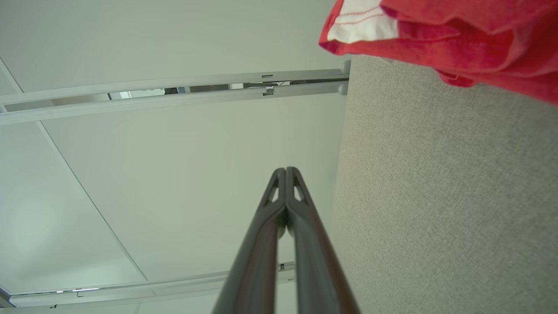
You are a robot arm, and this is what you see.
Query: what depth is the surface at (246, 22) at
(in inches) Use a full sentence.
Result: The z-distance from the camera to the surface at (246, 22) is 23.9 in.
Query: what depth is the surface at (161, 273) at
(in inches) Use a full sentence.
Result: The z-distance from the camera to the surface at (161, 273) is 47.2 in.
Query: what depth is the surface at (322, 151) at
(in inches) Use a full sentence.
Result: The z-distance from the camera to the surface at (322, 151) is 34.2 in.
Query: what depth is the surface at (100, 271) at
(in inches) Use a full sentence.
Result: The z-distance from the camera to the surface at (100, 271) is 42.2 in.
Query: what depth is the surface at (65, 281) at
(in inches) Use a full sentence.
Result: The z-distance from the camera to the surface at (65, 281) is 42.9 in.
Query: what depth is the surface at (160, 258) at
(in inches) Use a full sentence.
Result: The z-distance from the camera to the surface at (160, 258) is 44.4 in.
